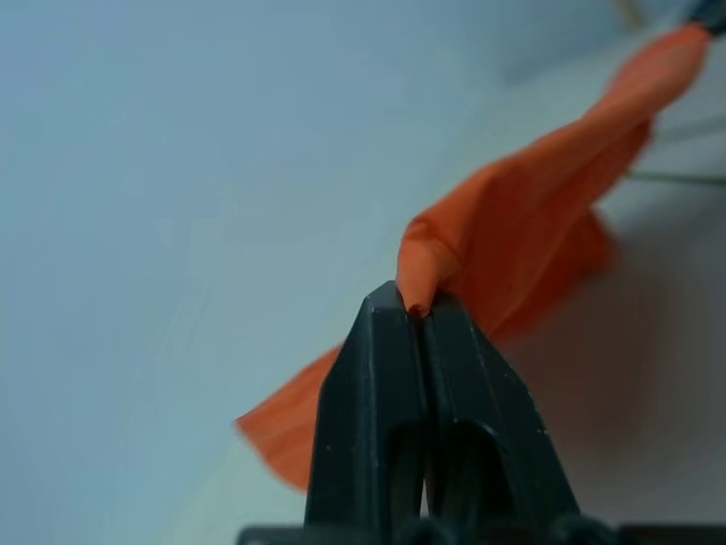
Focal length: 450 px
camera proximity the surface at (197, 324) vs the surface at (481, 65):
the surface at (197, 324)
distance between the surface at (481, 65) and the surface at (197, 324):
724 millimeters
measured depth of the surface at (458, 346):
69 millimeters
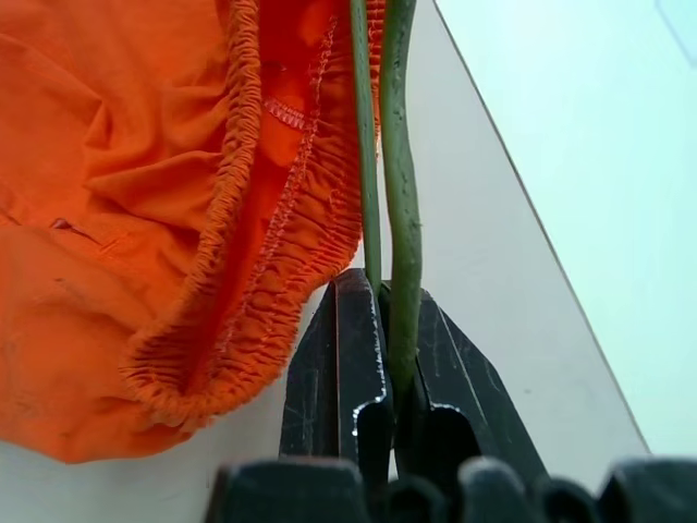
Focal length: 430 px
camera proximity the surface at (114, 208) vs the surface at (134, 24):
the surface at (114, 208)
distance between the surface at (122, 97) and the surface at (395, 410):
153 millimeters
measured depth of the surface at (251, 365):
88 millimeters
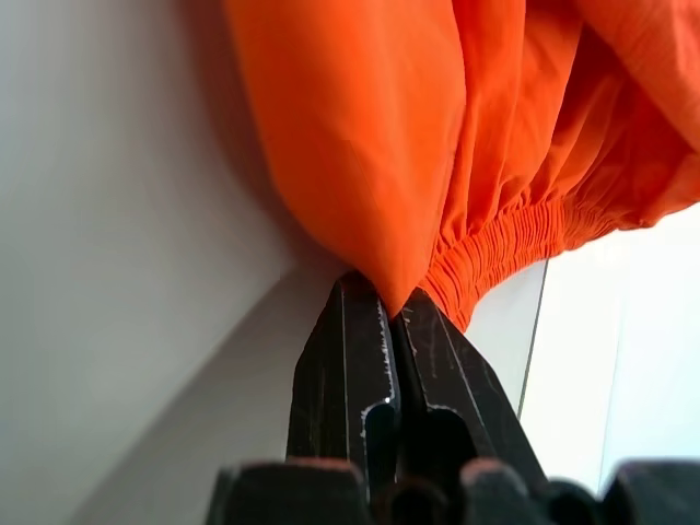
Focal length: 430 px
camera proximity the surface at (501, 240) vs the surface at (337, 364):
the surface at (337, 364)
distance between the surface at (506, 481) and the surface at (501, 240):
89 millimeters
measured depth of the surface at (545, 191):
138 millimeters
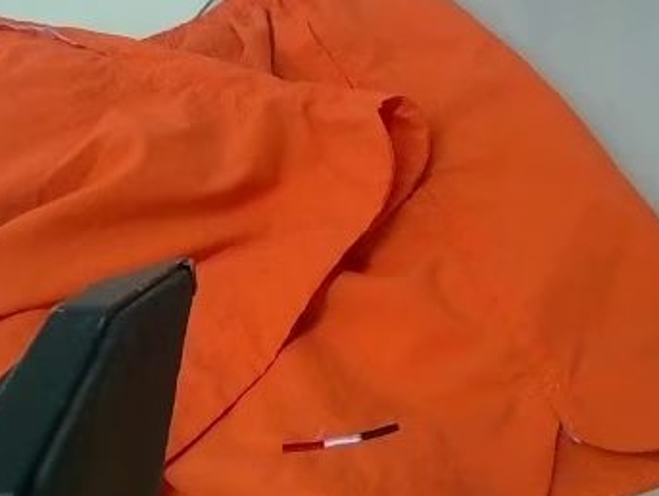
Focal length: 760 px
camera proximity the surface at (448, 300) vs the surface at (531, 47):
the surface at (448, 300)
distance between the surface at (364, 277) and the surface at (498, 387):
67 millimeters
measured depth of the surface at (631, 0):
328 millimeters
